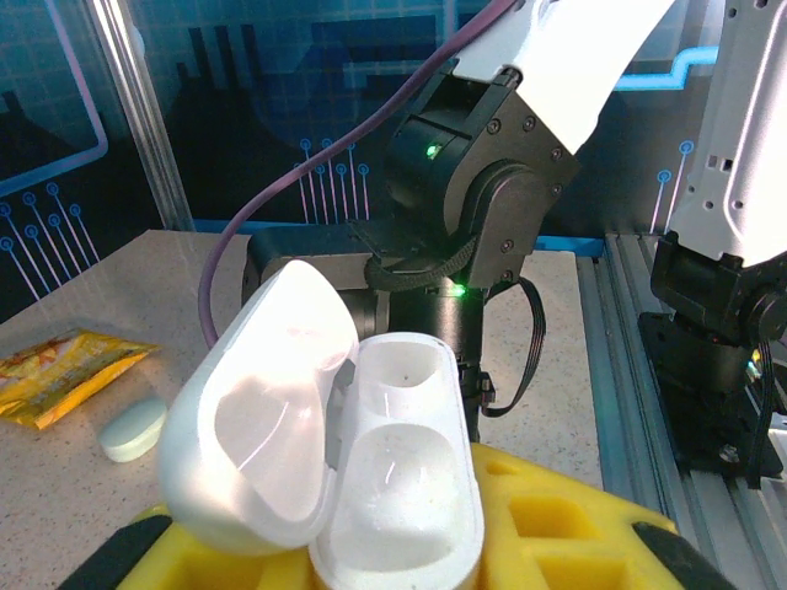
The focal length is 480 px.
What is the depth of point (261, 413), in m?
0.068
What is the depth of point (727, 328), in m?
0.346
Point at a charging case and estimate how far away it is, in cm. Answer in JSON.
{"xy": [317, 439], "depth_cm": 7.4}
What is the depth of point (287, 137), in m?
0.749
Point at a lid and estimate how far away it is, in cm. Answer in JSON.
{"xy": [247, 467], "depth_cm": 6.1}
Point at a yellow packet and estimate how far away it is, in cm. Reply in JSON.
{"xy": [51, 375], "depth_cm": 48.3}
